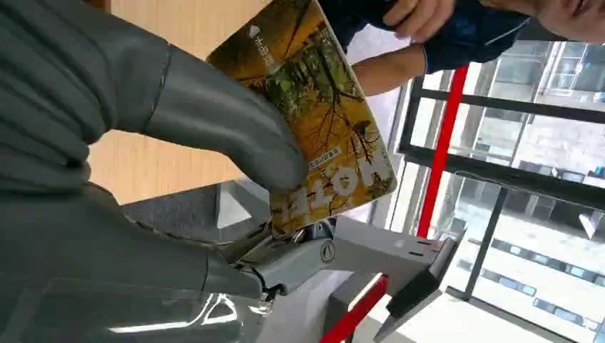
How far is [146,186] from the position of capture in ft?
1.19

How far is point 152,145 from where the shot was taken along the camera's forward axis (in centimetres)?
35.2

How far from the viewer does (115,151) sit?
0.32 meters

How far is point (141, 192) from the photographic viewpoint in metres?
0.36

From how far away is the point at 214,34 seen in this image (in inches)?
14.72

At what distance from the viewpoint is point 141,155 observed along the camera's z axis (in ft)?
1.13

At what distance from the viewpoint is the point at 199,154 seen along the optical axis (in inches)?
16.24

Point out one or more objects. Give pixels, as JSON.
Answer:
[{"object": "card", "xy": [328, 121]}, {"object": "kiosk", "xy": [407, 261]}]
